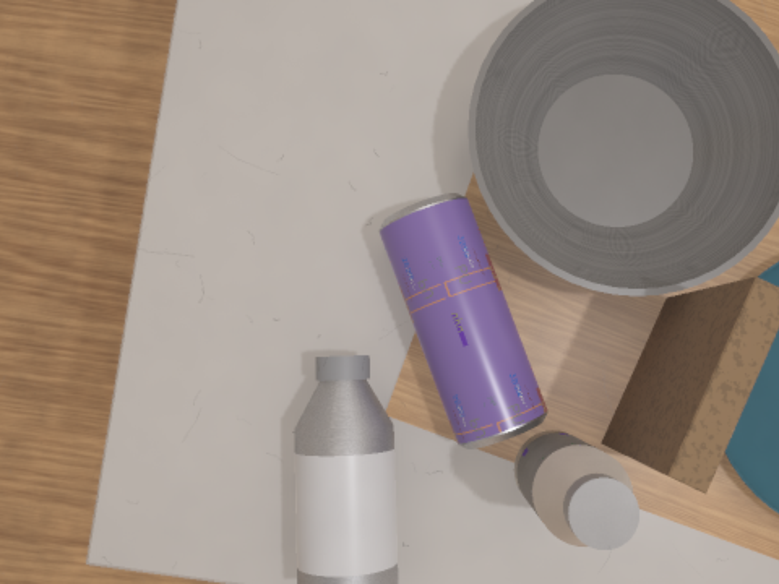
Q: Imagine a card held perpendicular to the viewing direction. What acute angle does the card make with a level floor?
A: Around 5°.
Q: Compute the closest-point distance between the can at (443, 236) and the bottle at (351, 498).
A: Around 2.9 centimetres.
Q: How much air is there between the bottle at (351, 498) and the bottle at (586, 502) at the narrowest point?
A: Around 6.8 centimetres.
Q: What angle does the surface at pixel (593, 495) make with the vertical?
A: Around 90°.
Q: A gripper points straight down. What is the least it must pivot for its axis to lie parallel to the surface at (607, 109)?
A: Around 90°.
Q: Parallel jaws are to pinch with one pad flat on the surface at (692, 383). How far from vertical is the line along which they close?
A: Around 90°.
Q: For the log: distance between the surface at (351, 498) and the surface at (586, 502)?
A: Around 13.2 centimetres.
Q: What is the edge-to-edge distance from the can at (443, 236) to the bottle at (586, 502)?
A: Around 0.9 centimetres.
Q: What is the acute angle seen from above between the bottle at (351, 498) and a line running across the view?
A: Around 88°.
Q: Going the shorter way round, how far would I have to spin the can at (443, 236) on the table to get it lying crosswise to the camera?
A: Around 70°.
